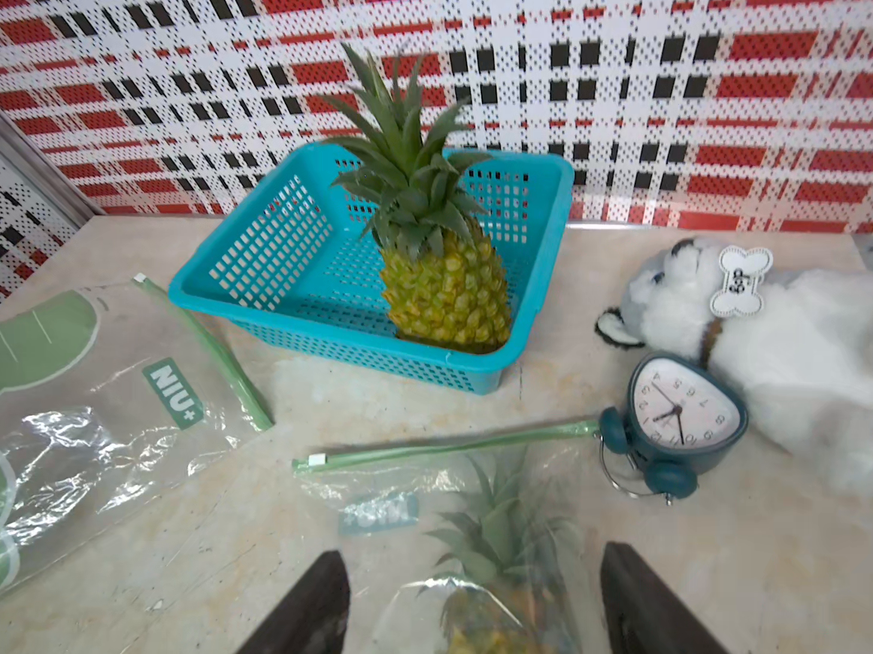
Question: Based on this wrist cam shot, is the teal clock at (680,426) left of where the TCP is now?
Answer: no

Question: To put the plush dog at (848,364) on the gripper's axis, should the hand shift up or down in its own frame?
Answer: down

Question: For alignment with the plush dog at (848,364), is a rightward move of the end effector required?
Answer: yes

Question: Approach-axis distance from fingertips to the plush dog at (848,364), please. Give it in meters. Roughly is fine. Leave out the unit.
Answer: 0.18

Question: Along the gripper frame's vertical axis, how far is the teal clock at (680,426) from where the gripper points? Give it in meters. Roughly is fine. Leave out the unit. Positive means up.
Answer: -0.10

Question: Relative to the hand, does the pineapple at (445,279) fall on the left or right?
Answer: left

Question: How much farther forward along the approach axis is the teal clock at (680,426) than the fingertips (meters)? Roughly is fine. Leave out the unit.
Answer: 0.19

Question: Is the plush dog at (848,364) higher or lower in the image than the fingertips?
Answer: higher

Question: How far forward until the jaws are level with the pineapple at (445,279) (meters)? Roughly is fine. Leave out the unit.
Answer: 0.24

